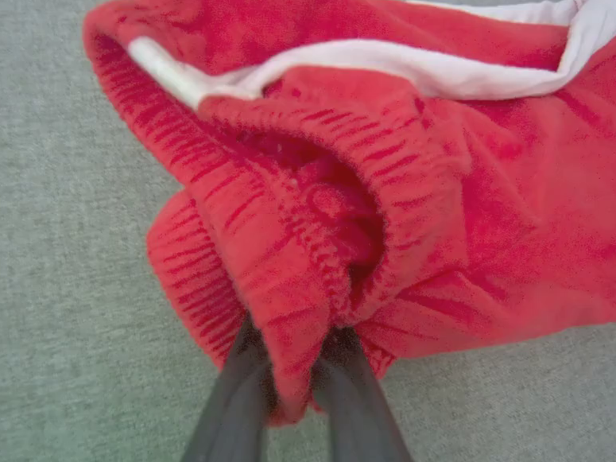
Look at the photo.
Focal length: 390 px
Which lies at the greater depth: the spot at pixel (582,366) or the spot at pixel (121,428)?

The spot at pixel (582,366).

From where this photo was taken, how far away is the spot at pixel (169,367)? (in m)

Approximately 0.106 m.

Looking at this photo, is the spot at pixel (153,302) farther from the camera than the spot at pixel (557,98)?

No.

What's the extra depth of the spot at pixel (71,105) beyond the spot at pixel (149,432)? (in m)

Approximately 0.028 m.

